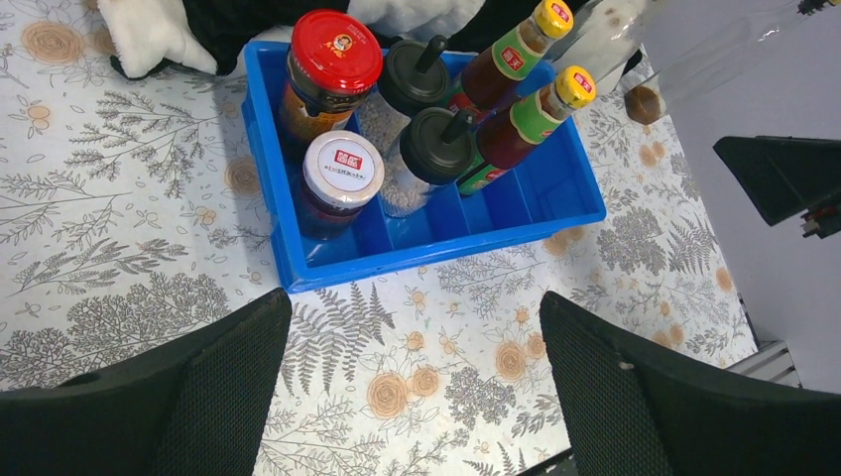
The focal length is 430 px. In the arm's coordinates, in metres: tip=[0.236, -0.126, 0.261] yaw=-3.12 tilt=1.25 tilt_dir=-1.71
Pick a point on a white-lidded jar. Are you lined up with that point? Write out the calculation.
White-lidded jar: pixel (342, 173)
Where the gripper would land if lowered straight down: (287, 353)
Offset right in the image: about 0.010 m
Offset up in the image: about 0.124 m
Image right, in the arm's axes = (cos(yaw), sin(yaw)) = (cos(-3.12), sin(-3.12)) = (-1.000, -0.022)
Image up, in the arm's axes = (-sin(yaw), cos(yaw)) = (0.022, -1.000)
Move = offset right * image right + offset up * image up = 0.010 * (-1.000, -0.022) + 0.124 * (0.022, -1.000) = (-0.007, -0.124) m
New position = tip + move = (0.236, -0.126) + (-0.007, -0.124) = (0.229, -0.250) m
Distance to move = sqrt((-0.007)^2 + (-0.124)^2) = 0.124 m
Lined up (within 0.02 m)? 0.124 >= 0.02, so no
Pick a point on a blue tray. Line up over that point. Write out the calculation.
Blue tray: pixel (541, 200)
Where the gripper would land if lowered straight down: (287, 353)
Offset right in the image: about 0.287 m
Offset up in the image: about 0.197 m
Image right, in the arm's axes = (cos(yaw), sin(yaw)) = (cos(-3.12), sin(-3.12)) = (-1.000, -0.022)
Image up, in the arm's axes = (-sin(yaw), cos(yaw)) = (0.022, -1.000)
Move = offset right * image right + offset up * image up = 0.287 * (-1.000, -0.022) + 0.197 * (0.022, -1.000) = (-0.283, -0.203) m
New position = tip + move = (0.236, -0.126) + (-0.283, -0.203) = (-0.047, -0.329) m
Distance to move = sqrt((-0.283)^2 + (-0.203)^2) = 0.348 m
Lined up to begin with (within 0.02 m)? 0.348 >= 0.02, so no
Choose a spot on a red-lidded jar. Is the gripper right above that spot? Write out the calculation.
Red-lidded jar: pixel (334, 59)
Where the gripper would land if lowered straight down: (287, 353)
Offset right in the image: about -0.014 m (measured in the arm's xy plane; from this camera angle, the point appears right of the landing spot)
Offset up in the image: about 0.187 m
Image right, in the arm's axes = (cos(yaw), sin(yaw)) = (cos(-3.12), sin(-3.12)) = (-1.000, -0.022)
Image up, in the arm's axes = (-sin(yaw), cos(yaw)) = (0.022, -1.000)
Move = offset right * image right + offset up * image up = -0.014 * (-1.000, -0.022) + 0.187 * (0.022, -1.000) = (0.018, -0.187) m
New position = tip + move = (0.236, -0.126) + (0.018, -0.187) = (0.254, -0.313) m
Distance to move = sqrt(0.018^2 + (-0.187)^2) = 0.188 m
Lined up (within 0.02 m)? 0.188 >= 0.02, so no
